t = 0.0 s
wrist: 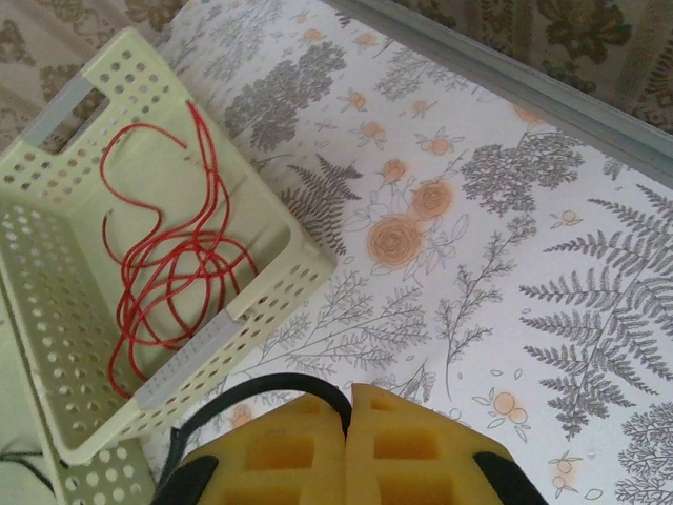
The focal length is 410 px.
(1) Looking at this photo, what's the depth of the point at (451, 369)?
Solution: Around 10.3 in.
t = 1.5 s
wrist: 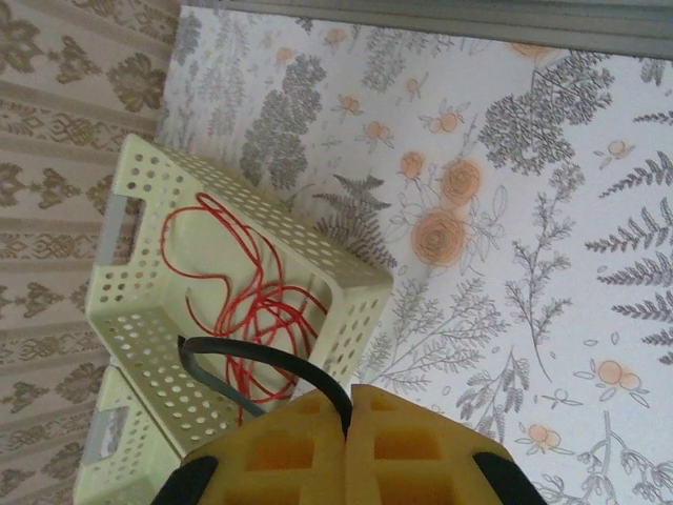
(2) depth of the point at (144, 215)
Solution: Around 16.8 in.
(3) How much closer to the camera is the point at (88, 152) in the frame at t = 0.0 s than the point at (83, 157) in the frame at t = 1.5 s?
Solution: 2.7 in.
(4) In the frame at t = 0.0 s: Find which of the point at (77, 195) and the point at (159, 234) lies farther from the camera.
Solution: The point at (77, 195).
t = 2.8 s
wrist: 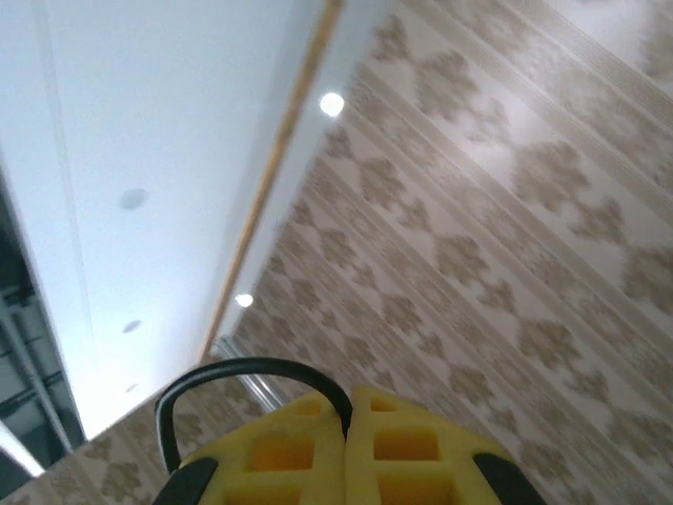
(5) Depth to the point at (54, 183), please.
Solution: Around 62.8 in.
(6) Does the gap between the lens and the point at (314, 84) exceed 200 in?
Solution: No.
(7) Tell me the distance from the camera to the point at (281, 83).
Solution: Around 85.0 in.
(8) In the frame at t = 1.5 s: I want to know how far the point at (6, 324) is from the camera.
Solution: Around 19.0 in.
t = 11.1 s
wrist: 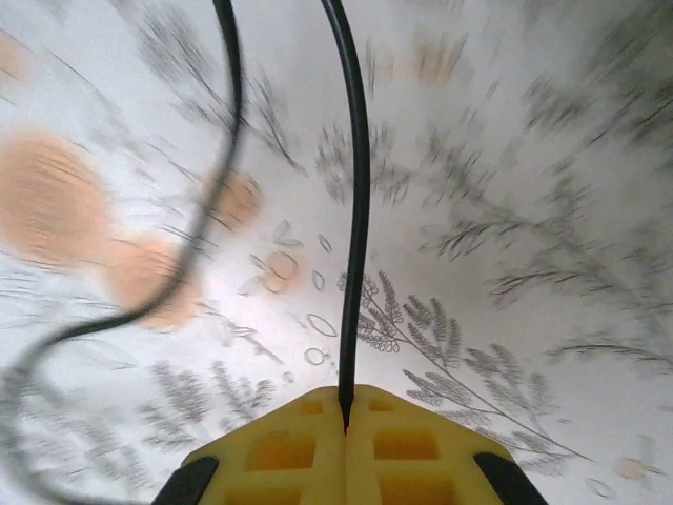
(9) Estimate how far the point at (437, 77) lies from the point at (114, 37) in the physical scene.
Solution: Around 3.5 in.
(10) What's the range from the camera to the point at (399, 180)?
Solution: Around 4.7 in.
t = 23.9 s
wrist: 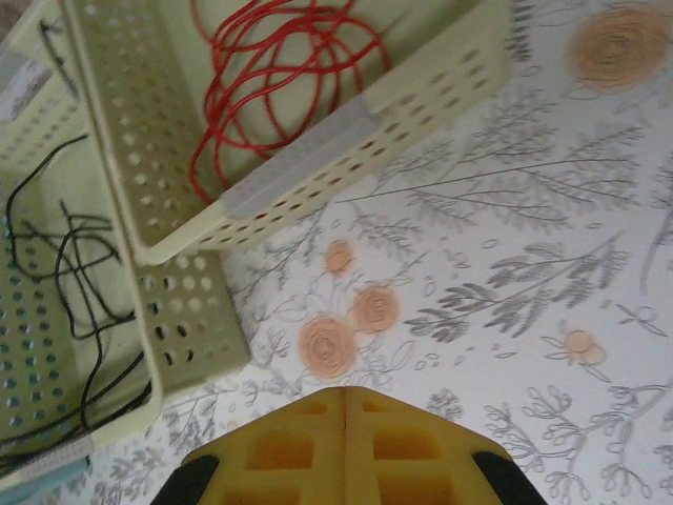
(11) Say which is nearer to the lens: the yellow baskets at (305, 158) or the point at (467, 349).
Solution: The yellow baskets at (305, 158).
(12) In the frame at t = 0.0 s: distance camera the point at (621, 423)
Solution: Around 8.8 in.
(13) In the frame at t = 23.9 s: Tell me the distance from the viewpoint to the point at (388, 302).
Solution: Around 9.3 in.
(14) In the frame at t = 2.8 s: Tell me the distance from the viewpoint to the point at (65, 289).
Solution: Around 81.6 in.
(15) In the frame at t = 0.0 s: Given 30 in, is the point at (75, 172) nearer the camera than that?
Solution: Yes.
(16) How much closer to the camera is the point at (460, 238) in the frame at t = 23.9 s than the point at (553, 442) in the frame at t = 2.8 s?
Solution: 11.7 in.
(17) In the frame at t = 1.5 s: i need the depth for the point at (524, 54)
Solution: Around 10.0 in.
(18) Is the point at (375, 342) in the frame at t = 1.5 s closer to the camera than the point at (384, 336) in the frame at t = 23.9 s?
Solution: No.
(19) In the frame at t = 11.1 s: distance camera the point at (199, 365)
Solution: Around 5.3 in.
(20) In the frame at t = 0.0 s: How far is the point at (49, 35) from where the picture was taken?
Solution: Around 16.8 in.
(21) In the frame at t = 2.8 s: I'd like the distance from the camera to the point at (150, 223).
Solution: Around 85.8 in.
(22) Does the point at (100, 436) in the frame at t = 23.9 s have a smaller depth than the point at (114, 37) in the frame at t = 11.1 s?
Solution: No.
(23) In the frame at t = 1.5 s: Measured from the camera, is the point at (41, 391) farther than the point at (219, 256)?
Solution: Yes.
